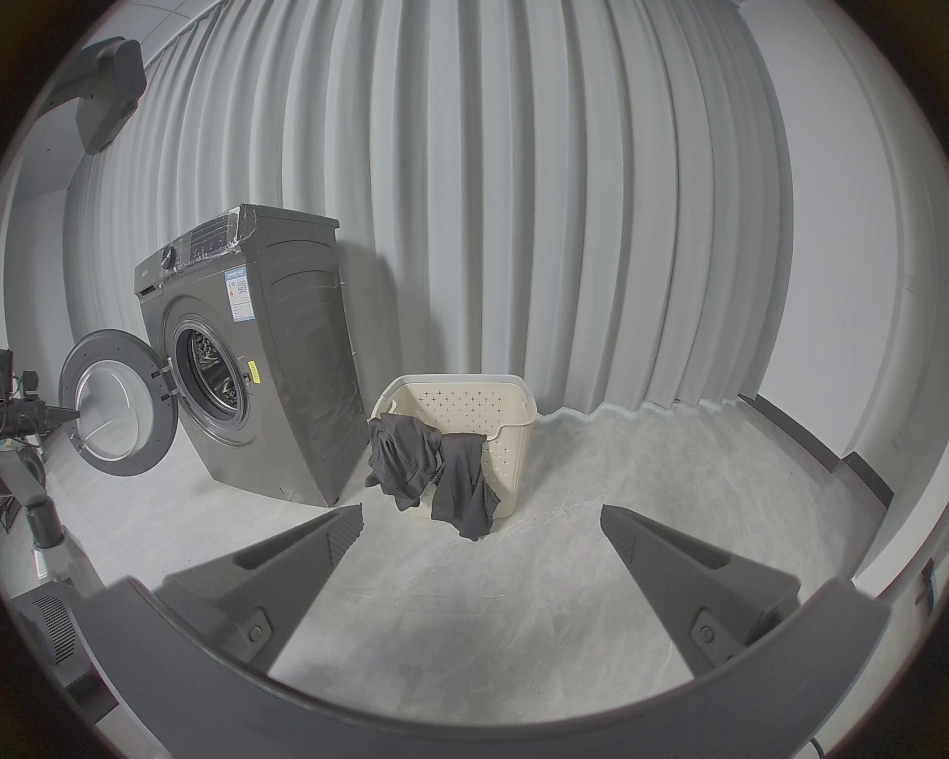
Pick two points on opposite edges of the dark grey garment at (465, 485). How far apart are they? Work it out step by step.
Real size ≈ 11.9 cm
Opposite edges: (438, 482), (491, 489)
Size in the image = √((491 − 438)² + (489 − 482)²) = 53 px
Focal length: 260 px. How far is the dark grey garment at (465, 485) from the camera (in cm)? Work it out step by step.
Depth = focal length × real size / size in the image = 260 × 11.9 / 53 = 58.4 cm
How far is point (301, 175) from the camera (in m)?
0.691
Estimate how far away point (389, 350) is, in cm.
104.3
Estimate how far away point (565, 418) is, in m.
1.158
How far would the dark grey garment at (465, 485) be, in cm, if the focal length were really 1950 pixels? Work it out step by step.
Depth = focal length × real size / size in the image = 1950 × 11.9 / 53 = 437.8 cm
